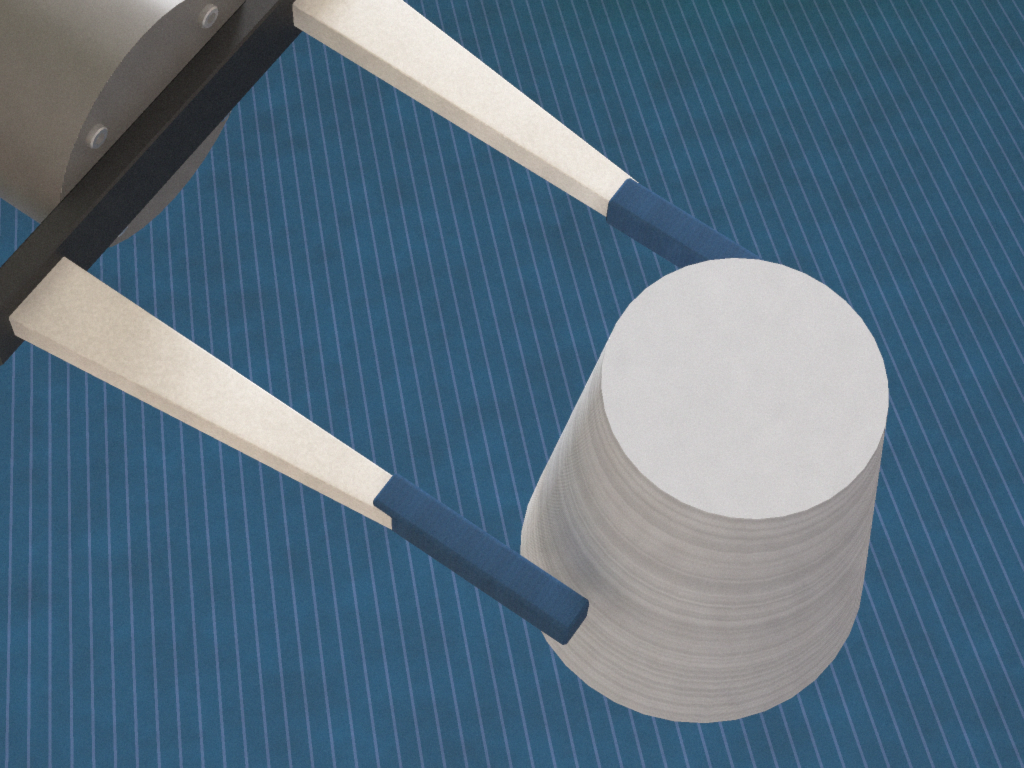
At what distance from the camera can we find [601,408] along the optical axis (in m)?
0.38

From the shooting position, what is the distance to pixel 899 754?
1.72 metres

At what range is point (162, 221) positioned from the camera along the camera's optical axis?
7.377 ft

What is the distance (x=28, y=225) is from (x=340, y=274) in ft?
1.09

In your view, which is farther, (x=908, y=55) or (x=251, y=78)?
(x=908, y=55)

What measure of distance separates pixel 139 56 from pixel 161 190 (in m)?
0.05

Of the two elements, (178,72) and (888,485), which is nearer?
(178,72)

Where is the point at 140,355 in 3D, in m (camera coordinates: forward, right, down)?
(0.418, -0.070, -0.005)

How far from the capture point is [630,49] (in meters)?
2.46

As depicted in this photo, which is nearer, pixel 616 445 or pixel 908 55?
pixel 616 445

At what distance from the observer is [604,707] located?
176.5cm

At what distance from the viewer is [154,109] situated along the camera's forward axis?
435mm

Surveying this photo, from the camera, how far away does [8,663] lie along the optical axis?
5.955ft

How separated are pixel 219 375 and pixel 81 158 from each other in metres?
0.05

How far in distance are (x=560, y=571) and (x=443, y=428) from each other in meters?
1.59

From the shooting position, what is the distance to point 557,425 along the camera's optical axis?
201.0 cm

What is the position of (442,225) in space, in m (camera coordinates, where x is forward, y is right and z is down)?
(2.232, -0.070, -0.159)
